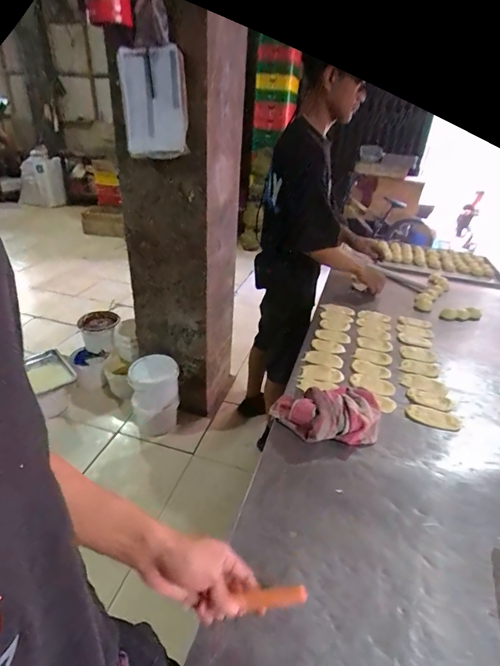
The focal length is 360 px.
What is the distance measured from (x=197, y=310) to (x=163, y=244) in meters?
0.32

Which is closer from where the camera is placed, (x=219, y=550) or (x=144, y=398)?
(x=219, y=550)

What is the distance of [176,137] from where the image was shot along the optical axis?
1297mm

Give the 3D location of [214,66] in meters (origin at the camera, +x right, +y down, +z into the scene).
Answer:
(-0.125, -0.938, 1.278)

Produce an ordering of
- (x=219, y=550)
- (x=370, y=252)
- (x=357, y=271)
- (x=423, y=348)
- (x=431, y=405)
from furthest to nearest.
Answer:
(x=370, y=252) → (x=357, y=271) → (x=423, y=348) → (x=431, y=405) → (x=219, y=550)

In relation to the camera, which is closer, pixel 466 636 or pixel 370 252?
pixel 466 636

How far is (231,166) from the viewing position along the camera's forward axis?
1.57 meters

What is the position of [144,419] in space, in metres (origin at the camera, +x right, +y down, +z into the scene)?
(-0.546, 0.446, 1.875)

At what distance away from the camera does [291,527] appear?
0.56 metres

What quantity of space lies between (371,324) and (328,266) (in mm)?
309

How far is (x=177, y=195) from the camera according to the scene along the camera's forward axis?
147.1cm

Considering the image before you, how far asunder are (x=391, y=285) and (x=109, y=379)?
5.098 feet

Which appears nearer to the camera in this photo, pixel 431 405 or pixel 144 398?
pixel 431 405

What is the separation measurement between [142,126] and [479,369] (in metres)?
1.37

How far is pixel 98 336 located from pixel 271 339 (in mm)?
1068

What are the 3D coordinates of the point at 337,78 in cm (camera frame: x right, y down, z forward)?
(25.2, -73.9, 105.4)

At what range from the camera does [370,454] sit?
679 millimetres

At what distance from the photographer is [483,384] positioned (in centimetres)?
93.2

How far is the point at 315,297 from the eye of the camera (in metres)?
1.43

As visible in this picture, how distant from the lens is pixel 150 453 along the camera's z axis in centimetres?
175.1

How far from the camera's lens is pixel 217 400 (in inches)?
78.97

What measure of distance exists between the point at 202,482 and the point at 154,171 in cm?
136.2

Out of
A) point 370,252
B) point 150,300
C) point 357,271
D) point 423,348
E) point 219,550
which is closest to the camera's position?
point 219,550
